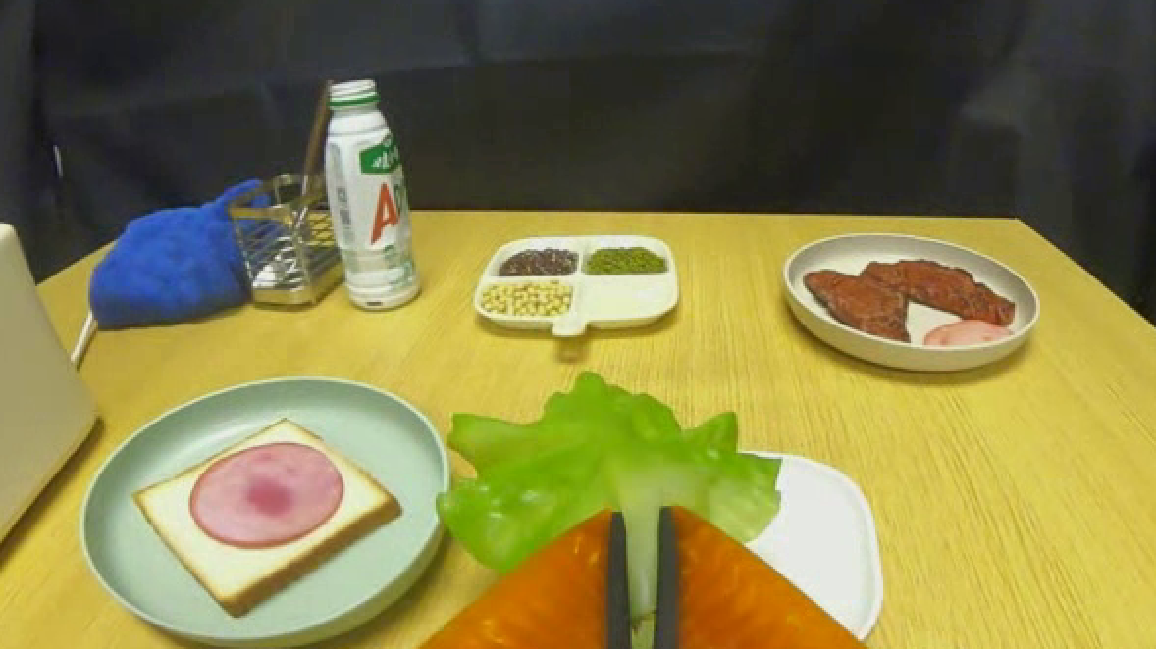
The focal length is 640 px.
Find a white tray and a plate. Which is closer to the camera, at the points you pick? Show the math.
White tray: pixel (619, 300), depth ≈ 52.8 cm
Plate: pixel (844, 251), depth ≈ 61.1 cm
Depths: 52.8 < 61.1
Closer to the camera: white tray
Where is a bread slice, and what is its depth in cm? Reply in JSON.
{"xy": [244, 575], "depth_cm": 21.2}
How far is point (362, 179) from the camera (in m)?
0.485
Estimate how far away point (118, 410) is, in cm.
34.9
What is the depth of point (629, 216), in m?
0.771
